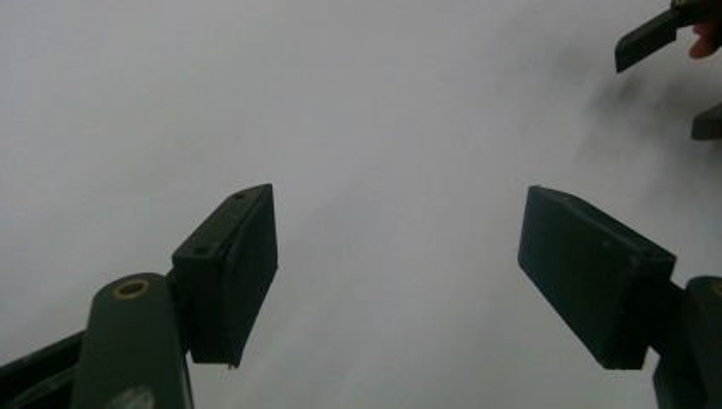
How far is the point at 51,179 from me, looking through this camera?

Roughly 186 millimetres from the viewpoint.

For this image, determine the depth of the point at 189,70.

Estimated at 234 millimetres.

The point at 494,166 and the point at 549,74: which is further from the camera?

The point at 549,74 sits farther back.

How far into the scene is the point at 608,254, counting from the camera?

Roughly 73 millimetres.

Give the depth of the point at 329,210 relative to the camera.

Close to 200 millimetres.

From the camera, how far is the point at 402,254?

Close to 194 millimetres.

